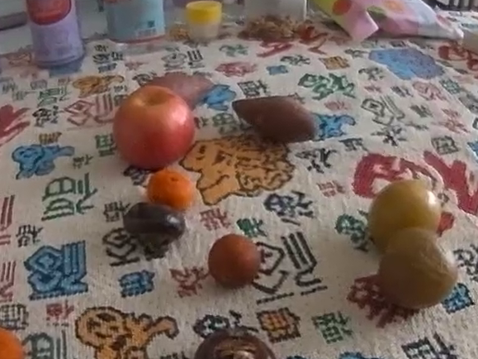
Input: Is the red apple or the brown round fruit at pixel (235, 258) the larger object in real life?
Output: the red apple
Input: In the camera image, is the brown round fruit at pixel (235, 258) up or down from the red apple?
Output: down
Input: Horizontally in the image, is the brown round fruit at pixel (235, 258) on the left or the right of the red apple?
Output: right
